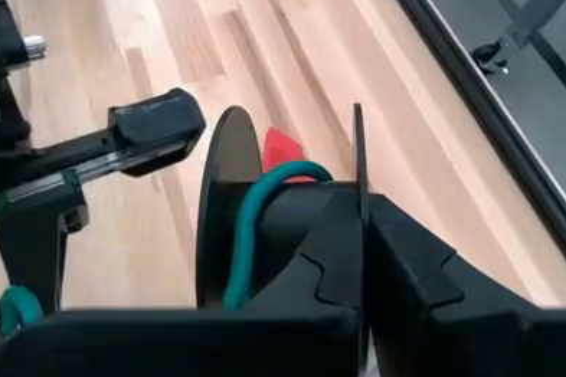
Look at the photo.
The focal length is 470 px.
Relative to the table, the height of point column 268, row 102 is 0 centimeters.
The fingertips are 28 centimeters off the table.
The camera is 38 centimeters above the table.
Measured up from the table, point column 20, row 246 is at 21 centimeters.
